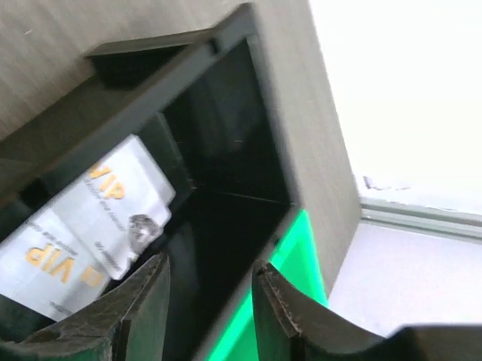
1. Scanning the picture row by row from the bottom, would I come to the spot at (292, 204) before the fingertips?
No.
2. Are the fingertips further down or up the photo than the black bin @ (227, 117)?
Down.
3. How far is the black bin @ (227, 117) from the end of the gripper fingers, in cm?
9.2 centimeters.
